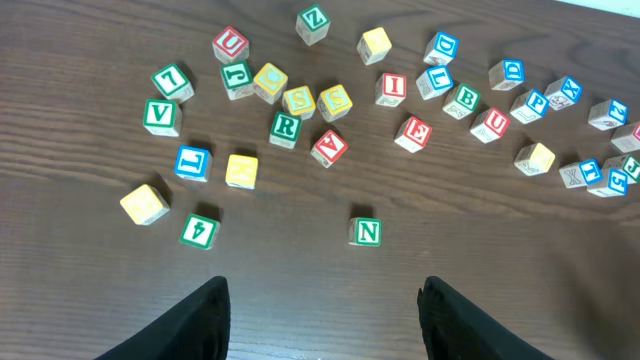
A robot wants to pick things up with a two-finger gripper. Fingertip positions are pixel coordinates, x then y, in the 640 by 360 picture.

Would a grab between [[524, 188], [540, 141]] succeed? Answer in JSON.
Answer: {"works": true}

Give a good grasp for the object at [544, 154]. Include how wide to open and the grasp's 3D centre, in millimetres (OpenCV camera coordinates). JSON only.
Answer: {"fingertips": [[514, 136], [543, 186]], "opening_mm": 79, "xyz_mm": [284, -26, 445]}

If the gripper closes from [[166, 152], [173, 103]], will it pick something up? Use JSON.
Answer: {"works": false, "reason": "blocked"}

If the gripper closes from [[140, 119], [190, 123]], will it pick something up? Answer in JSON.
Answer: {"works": true}

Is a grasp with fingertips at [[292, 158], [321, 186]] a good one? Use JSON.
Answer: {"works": false, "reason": "misses"}

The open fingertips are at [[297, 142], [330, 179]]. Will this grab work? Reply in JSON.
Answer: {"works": false, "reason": "blocked"}

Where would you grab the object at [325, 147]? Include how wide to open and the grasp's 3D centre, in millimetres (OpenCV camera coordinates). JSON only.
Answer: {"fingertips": [[311, 137], [342, 166]], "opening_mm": 51, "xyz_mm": [6, -34, 392]}

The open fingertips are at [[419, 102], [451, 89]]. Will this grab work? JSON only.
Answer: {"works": false, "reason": "blocked"}

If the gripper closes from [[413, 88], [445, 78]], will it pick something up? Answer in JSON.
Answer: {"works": true}

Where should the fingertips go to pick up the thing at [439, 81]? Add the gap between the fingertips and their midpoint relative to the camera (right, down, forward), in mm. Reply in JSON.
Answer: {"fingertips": [[414, 68], [434, 109]], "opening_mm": 62, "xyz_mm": [136, -122, 432]}

